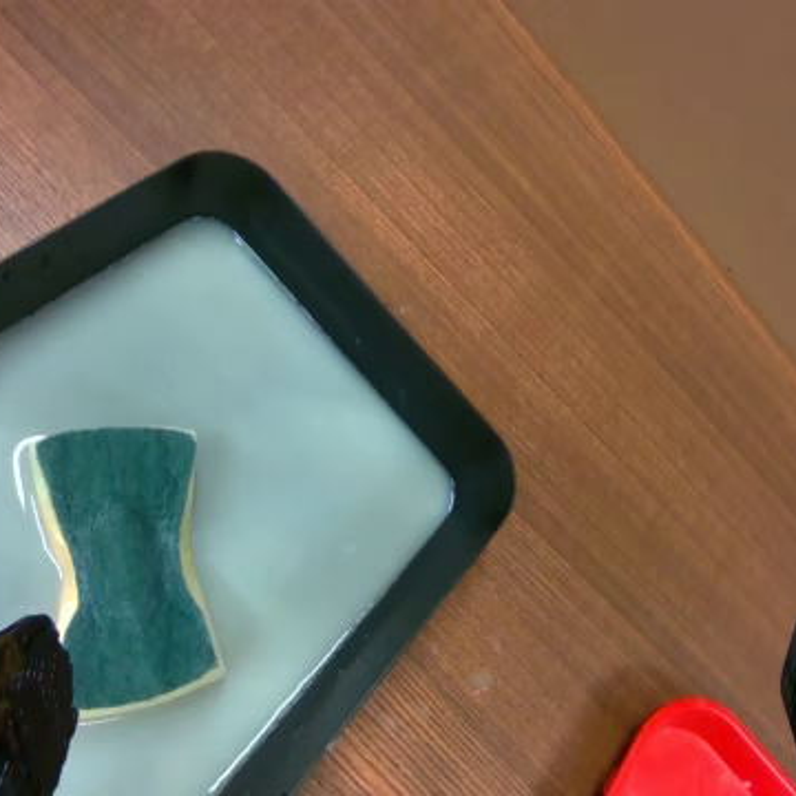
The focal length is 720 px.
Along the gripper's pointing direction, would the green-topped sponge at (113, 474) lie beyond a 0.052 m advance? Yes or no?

Yes

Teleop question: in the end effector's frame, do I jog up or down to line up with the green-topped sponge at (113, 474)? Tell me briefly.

You'd move down.

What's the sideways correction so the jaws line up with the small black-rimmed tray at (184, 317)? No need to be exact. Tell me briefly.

Around 0.10 m to the left.

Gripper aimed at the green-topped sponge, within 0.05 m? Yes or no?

No

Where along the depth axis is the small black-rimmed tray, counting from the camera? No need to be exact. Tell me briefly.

The small black-rimmed tray sits about 0.29 m away.

